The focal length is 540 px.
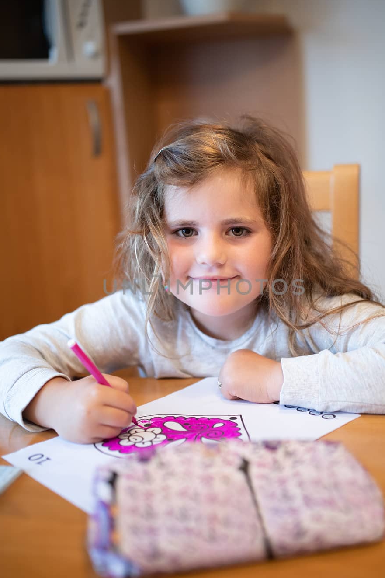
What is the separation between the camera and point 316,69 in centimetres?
169

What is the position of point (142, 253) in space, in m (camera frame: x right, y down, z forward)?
(-0.08, -0.05, 0.85)

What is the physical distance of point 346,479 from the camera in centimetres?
41

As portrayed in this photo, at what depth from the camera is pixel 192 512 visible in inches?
14.7

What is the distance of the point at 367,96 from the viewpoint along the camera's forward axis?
163cm

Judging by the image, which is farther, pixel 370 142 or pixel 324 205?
pixel 370 142

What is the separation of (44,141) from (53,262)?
36 centimetres

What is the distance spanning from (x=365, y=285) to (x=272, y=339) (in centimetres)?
20

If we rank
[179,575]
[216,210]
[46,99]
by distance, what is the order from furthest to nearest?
[46,99] → [216,210] → [179,575]

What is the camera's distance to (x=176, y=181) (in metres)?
0.75

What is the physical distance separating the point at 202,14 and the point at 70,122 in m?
0.49

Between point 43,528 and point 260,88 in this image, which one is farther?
point 260,88

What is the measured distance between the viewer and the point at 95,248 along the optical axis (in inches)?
67.6

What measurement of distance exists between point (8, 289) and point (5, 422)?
101 cm

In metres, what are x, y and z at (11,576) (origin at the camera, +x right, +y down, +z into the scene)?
(-0.12, 0.20, 0.38)

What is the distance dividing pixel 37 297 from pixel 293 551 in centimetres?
140

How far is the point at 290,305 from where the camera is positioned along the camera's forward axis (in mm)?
804

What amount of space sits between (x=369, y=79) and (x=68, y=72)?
0.89 metres

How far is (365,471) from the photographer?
0.42 metres

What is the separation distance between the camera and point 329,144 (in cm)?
172

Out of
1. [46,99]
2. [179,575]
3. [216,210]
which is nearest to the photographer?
[179,575]

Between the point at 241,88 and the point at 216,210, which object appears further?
the point at 241,88

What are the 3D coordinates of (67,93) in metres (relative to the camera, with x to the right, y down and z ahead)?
(-0.37, -0.57, 1.60)
